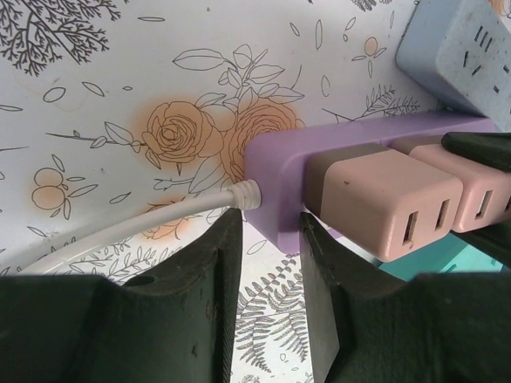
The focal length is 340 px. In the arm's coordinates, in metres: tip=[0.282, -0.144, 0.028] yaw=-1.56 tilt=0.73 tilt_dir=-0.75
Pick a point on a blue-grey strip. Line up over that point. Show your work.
Blue-grey strip: at (479, 51)
Going straight down, the gripper lands at: (269, 217)
Gap right in the picture ~ 0.128 m
Gap up in the picture ~ 0.068 m
Picture right, in the arm's axes = (cos(yaw), sin(yaw)) = (cos(-1.56), sin(-1.56)) = (0.011, -1.000)
Picture up, in the arm's axes = (-sin(yaw), cos(yaw)) = (1.000, 0.011)
Move = gap right * picture right + gap up * picture up = 0.128 * (0.011, -1.000) + 0.068 * (1.000, 0.011) = (0.069, -0.127) m
New position = tip + move = (0.282, -0.144) + (0.069, -0.127) = (0.351, -0.271) m
Length of the move = sqrt(0.069**2 + (-0.127)**2) = 0.145 m
Lined up to begin with (within 0.02 m)? 0.145 >= 0.02, so no
